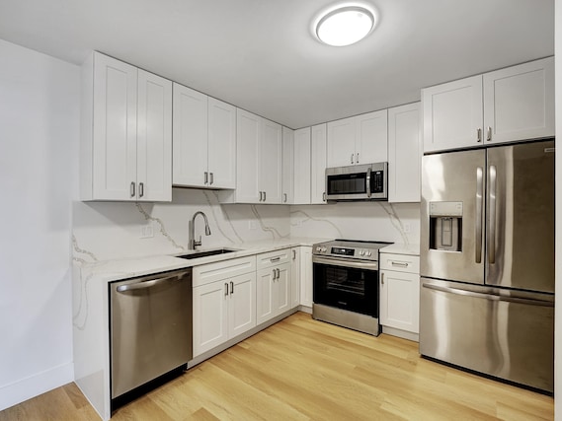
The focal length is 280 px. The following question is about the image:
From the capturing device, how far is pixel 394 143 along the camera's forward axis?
3.11 meters

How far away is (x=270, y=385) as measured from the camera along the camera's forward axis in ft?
6.94

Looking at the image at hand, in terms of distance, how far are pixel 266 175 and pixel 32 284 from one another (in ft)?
7.88

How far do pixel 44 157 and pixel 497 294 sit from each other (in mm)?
3569

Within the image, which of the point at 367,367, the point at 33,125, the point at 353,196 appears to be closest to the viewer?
the point at 33,125

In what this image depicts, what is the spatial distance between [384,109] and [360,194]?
98 centimetres

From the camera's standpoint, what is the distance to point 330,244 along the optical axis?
132 inches

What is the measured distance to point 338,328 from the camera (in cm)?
311

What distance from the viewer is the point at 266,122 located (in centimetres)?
346

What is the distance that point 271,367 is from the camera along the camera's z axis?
2352 millimetres

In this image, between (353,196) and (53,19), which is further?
(353,196)

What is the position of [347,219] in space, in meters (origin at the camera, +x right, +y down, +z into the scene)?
(0.89, 0.12, 3.80)

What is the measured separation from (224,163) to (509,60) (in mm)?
2506

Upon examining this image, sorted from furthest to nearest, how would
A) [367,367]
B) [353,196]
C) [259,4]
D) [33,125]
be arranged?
[353,196]
[367,367]
[33,125]
[259,4]

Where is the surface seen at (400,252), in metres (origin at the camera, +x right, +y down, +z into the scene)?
(1.19, 0.42, 2.82)

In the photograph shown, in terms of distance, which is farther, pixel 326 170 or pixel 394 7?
pixel 326 170

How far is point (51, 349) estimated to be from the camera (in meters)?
2.04

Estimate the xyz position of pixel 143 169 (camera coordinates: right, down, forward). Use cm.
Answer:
(-110, -33, 221)

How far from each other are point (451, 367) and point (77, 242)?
3215 mm

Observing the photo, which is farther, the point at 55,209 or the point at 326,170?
the point at 326,170

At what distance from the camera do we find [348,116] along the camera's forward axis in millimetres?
3410

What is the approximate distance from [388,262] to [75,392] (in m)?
2.85

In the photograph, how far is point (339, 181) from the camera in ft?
11.3
